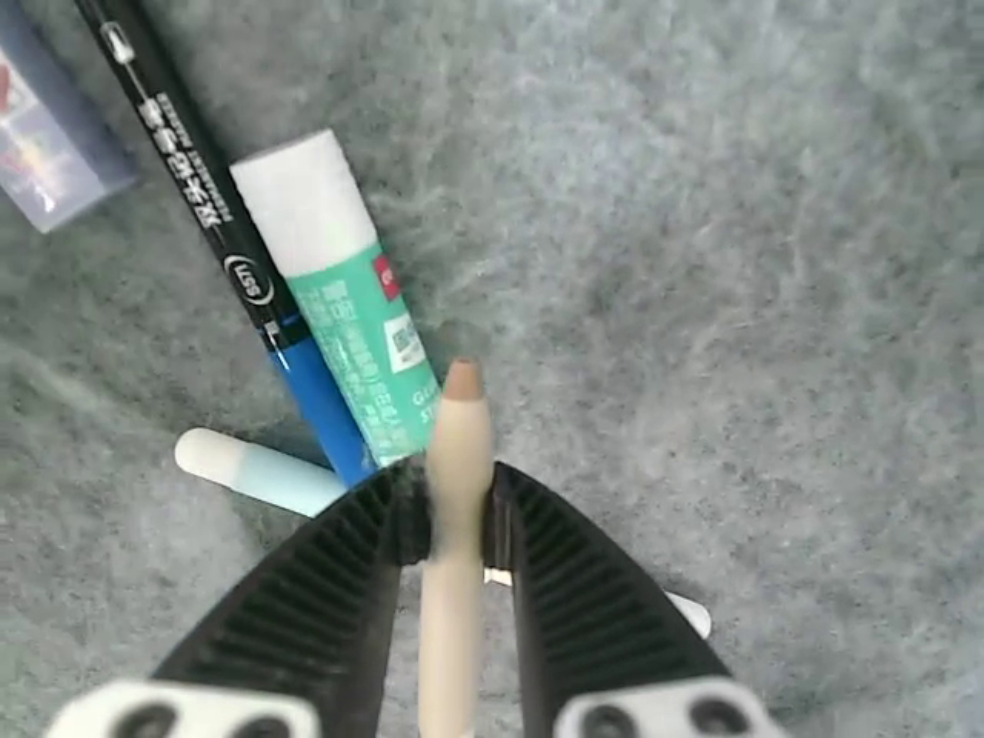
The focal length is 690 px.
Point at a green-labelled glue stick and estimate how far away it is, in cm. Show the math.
Pixel: (299, 188)
Opposite edges: (304, 317), (394, 277)
Apparent span = √((394 - 304)² + (317 - 277)²) = 98 px
Real span ≈ 1.9 cm
Depth = focal length · real span / apparent span = 690 · 1.9 / 98 = 13.4 cm
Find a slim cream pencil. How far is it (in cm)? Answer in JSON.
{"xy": [458, 454], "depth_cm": 11.9}
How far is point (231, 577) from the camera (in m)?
0.19
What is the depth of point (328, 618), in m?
0.09
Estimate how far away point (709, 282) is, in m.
0.15
